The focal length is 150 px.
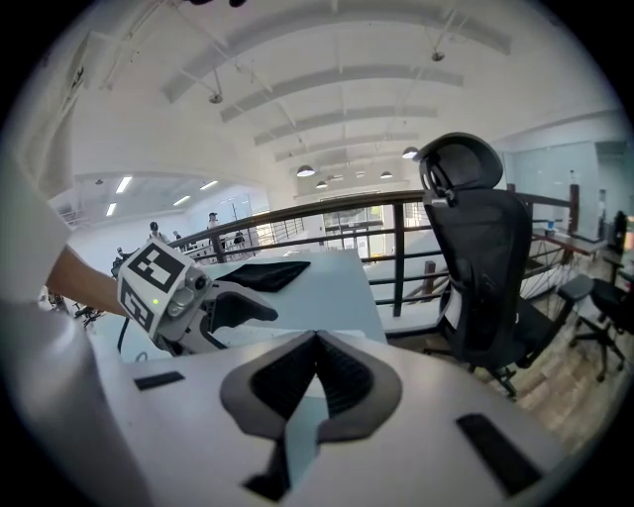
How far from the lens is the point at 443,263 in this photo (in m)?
2.177

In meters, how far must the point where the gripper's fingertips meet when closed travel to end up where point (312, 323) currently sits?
0.187

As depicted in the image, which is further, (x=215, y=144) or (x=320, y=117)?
(x=320, y=117)

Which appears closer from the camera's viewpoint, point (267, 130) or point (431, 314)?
point (431, 314)

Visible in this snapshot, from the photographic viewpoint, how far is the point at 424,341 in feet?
2.907

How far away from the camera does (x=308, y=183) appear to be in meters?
5.854

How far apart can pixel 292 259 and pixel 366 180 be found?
614.1cm

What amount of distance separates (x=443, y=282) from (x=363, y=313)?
9.374ft

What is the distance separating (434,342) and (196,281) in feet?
4.433

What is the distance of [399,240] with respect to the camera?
0.884 m

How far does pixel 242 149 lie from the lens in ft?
11.573

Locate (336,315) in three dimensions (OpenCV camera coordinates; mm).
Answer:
(32, 124, 289)

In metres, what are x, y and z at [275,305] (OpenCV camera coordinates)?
(-0.110, 0.127, 0.351)

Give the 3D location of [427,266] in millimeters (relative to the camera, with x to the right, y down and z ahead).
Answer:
(1812, 216, 2222)

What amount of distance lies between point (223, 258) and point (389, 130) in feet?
18.959

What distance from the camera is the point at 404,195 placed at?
794mm

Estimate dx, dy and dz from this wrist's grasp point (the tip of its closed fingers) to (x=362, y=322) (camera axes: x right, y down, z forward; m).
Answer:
(0.084, 0.073, 0.151)

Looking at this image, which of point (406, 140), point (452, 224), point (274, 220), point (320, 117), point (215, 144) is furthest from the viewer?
point (406, 140)

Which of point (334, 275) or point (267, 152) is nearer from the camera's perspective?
point (334, 275)

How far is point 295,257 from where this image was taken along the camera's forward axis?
2.390ft

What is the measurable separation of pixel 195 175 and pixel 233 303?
3725 mm

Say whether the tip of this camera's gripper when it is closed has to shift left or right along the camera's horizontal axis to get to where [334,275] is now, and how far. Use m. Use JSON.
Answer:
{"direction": "right", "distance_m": 0.052}

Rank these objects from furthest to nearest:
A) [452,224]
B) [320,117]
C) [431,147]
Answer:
1. [320,117]
2. [452,224]
3. [431,147]

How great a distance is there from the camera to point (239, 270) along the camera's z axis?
2.059ft

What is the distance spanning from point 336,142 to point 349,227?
3.400 meters

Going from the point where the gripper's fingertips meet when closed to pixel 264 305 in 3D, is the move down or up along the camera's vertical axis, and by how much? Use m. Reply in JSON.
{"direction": "down", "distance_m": 0.029}

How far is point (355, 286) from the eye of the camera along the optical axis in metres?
0.389
